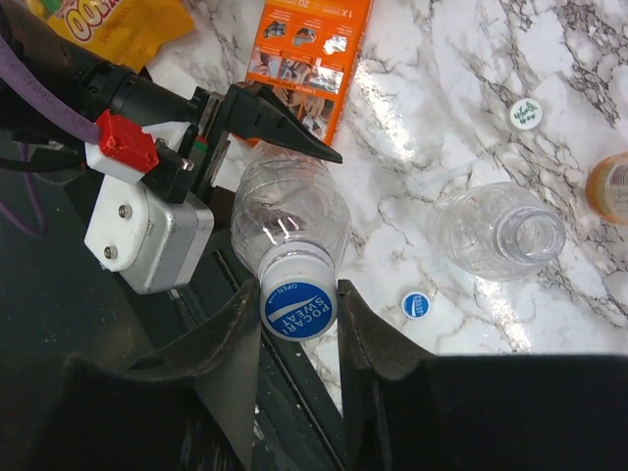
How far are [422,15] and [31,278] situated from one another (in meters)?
0.545

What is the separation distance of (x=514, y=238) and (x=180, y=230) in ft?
0.523

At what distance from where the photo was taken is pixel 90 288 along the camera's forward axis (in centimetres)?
46.6

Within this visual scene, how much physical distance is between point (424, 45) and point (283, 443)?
0.460m

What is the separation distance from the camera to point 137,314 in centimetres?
45.9

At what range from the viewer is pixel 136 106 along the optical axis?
0.686ft

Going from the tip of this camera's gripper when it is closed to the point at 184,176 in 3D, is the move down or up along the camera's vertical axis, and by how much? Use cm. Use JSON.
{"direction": "up", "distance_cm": 4.3}

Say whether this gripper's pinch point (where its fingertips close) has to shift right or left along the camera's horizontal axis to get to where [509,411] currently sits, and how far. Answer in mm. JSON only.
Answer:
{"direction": "right", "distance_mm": 22}

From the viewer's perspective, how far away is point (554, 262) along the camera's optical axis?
0.379 m

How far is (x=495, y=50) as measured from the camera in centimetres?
36.9

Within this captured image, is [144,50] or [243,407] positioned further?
[144,50]

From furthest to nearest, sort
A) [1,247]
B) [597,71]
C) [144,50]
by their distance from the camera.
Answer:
1. [1,247]
2. [144,50]
3. [597,71]

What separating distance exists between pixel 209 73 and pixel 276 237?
1.063 feet

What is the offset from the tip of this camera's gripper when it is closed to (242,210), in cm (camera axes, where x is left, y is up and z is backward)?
(3.1, 3.3, -4.2)

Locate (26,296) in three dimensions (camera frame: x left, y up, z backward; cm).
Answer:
(36.9, -7.5, -48.3)

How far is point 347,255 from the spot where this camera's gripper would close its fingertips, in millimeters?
267

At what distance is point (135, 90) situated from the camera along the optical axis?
0.694 ft

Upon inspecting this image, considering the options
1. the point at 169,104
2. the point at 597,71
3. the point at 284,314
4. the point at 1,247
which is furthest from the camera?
the point at 1,247

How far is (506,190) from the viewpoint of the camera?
22.5cm

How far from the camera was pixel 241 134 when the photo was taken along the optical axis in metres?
0.195

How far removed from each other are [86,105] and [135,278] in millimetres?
109

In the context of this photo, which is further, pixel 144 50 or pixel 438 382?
pixel 144 50

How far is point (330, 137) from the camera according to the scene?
0.382 m

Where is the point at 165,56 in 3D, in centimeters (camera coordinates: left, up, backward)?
(16.8, 20.1, -42.4)

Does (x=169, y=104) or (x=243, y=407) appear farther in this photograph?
(x=169, y=104)

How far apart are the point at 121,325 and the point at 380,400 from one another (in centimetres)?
49.1

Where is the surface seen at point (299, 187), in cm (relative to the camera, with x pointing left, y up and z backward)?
(0.8, 2.4, -19.0)
